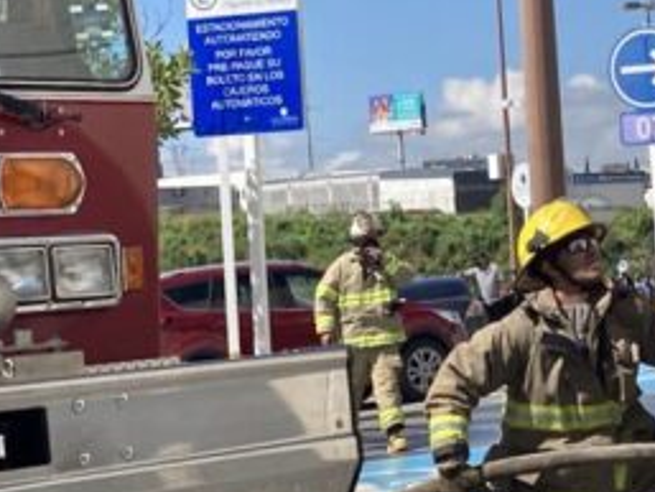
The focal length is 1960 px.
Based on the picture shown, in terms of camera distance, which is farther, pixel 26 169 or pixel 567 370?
pixel 567 370

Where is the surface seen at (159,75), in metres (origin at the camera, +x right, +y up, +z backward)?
(-1.79, 1.83, -21.10)

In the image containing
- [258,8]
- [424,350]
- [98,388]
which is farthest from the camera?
[424,350]

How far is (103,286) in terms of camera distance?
16.3ft

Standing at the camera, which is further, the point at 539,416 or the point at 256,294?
the point at 256,294

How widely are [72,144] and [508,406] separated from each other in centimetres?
258

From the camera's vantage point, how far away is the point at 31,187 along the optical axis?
15.9ft

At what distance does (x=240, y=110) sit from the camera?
10.4 metres

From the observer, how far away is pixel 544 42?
10285 millimetres

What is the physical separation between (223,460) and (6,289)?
613mm

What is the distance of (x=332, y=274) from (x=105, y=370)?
9381mm

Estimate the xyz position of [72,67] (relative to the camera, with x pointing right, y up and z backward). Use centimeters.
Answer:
(-64, 45, -502)

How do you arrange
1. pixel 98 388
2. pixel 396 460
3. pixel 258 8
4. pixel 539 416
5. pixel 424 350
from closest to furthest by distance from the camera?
pixel 98 388 → pixel 539 416 → pixel 258 8 → pixel 396 460 → pixel 424 350

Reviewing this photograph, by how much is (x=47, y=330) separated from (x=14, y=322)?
27 cm

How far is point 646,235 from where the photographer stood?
2072 inches

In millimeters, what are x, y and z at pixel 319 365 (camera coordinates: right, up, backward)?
(-16, -275, -4536)

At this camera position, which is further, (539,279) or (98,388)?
(539,279)

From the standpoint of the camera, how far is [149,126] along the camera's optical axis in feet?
16.9

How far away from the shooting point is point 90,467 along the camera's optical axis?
4198mm

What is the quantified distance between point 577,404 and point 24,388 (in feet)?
10.7

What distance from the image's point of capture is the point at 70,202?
4.92m

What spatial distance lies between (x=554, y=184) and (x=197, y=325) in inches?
445

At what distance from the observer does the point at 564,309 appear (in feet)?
22.9
